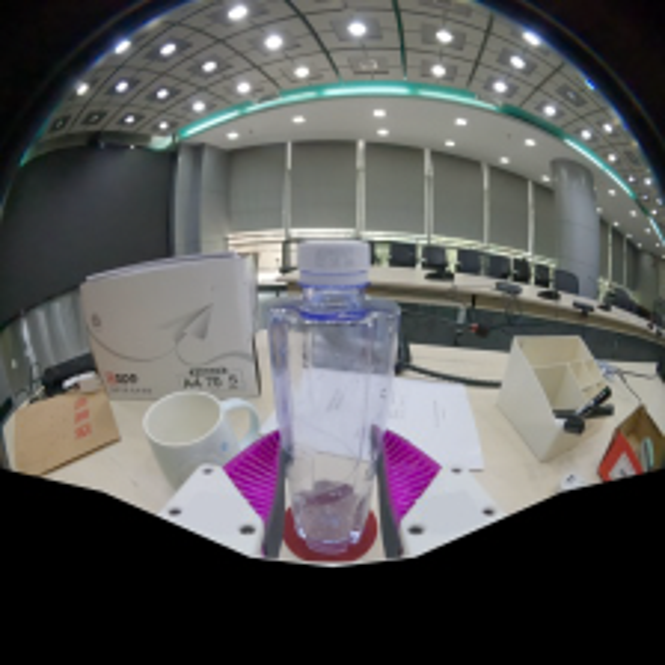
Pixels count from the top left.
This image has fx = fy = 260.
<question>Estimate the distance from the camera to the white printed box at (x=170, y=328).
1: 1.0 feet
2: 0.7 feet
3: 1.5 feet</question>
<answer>1</answer>
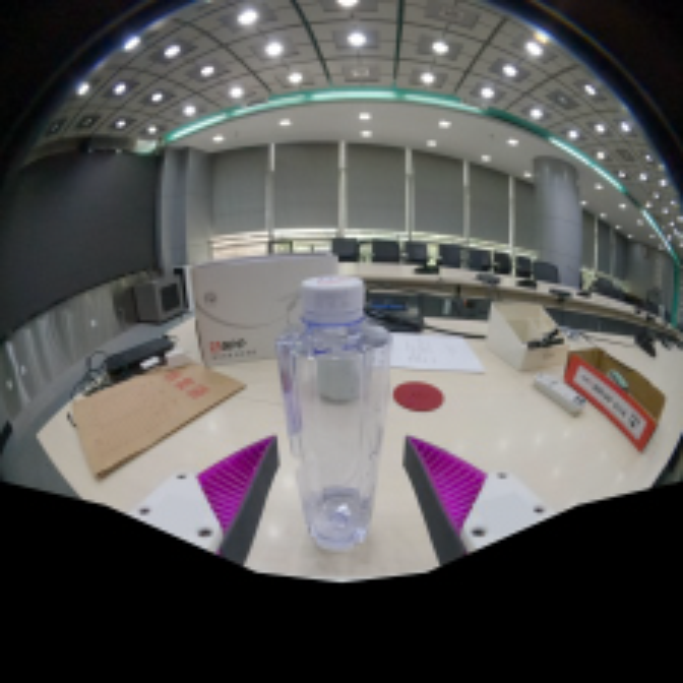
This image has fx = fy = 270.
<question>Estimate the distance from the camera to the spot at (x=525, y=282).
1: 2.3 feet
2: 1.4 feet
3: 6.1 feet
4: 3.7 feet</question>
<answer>3</answer>
